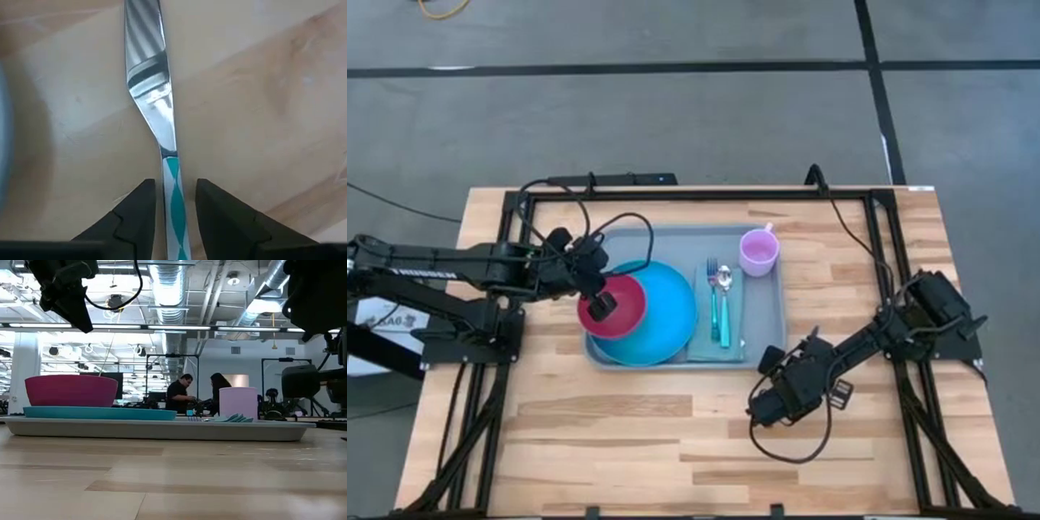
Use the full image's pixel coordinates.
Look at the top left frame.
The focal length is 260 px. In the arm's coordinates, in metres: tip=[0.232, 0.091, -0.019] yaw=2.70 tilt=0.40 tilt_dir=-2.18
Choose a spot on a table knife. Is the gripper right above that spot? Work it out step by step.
Table knife: pixel (153, 87)
Spot straight below the gripper: (176, 188)
Offset right in the picture ~ -0.009 m
Offset up in the picture ~ 0.042 m
Picture right, in the arm's axes = (cos(yaw), sin(yaw)) = (cos(2.70), sin(2.70)) = (-0.904, 0.427)
Picture up, in the arm's axes = (-sin(yaw), cos(yaw)) = (-0.427, -0.904)
Move = offset right * picture right + offset up * picture up = -0.009 * (-0.904, 0.427) + 0.042 * (-0.427, -0.904) = (-0.010, -0.042) m
Goal = tip + move = (0.232, 0.091) + (-0.010, -0.042) = (0.222, 0.049) m
Length of the move = sqrt((-0.010)**2 + (-0.042)**2) = 0.043 m
Lined up (within 0.02 m)? 0.043 >= 0.02, so no
